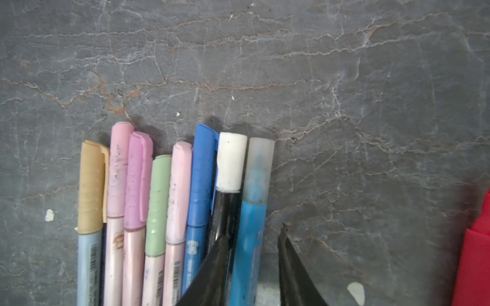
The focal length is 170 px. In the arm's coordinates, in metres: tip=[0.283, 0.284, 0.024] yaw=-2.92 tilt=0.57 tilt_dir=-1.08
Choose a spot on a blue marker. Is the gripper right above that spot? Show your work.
Blue marker: pixel (249, 254)
Going straight down, the gripper lands at: (250, 245)
Error right in the image ≈ -0.001 m
Error up in the image ≈ -0.005 m
Image right, in the arm's axes = (cos(yaw), sin(yaw)) = (cos(-2.92), sin(-2.92)) = (-0.976, -0.220)
Image up, in the arm's axes = (-sin(yaw), cos(yaw)) = (0.220, -0.976)
Move = error right × image right + error up × image up = -0.001 × (-0.976, -0.220) + (-0.005) × (0.220, -0.976) = (0.000, 0.005) m
New position = tip + move = (0.283, 0.284) + (0.000, 0.005) = (0.283, 0.289) m
Distance to move = √(0.000² + 0.005²) = 0.005 m
Lined up (within 0.02 m)? 0.005 < 0.02, so yes
